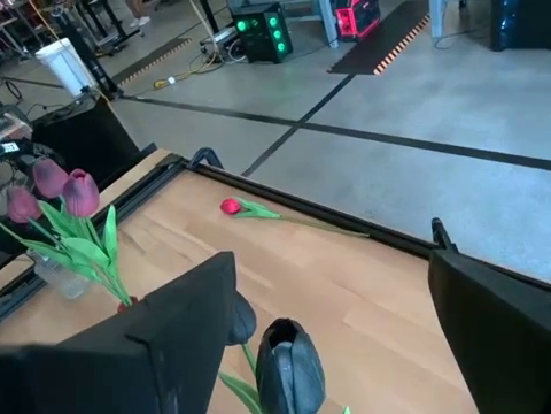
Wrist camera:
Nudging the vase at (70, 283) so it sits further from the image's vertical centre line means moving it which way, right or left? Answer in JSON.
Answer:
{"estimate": "left"}
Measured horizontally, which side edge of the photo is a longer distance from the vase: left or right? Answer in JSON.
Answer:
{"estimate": "right"}
